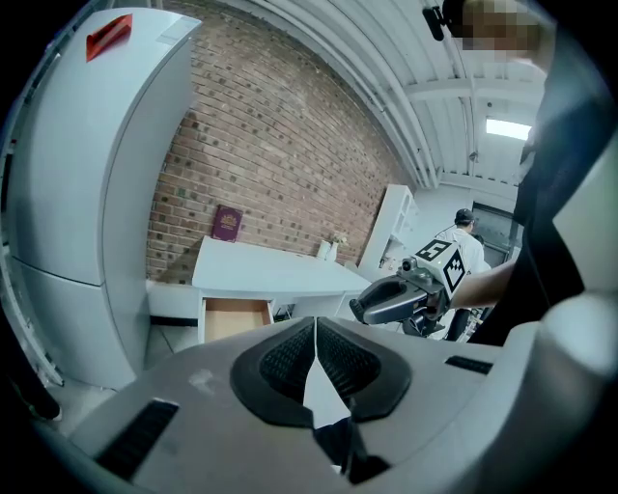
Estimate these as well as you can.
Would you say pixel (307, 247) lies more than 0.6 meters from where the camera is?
yes

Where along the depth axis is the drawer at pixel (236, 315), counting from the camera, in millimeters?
~612 millimeters

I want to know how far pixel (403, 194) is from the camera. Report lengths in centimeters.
~161.6 centimeters

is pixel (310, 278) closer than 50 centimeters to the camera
no

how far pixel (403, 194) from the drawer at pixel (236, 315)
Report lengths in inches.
~81.4 inches

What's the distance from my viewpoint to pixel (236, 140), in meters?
~0.740 meters

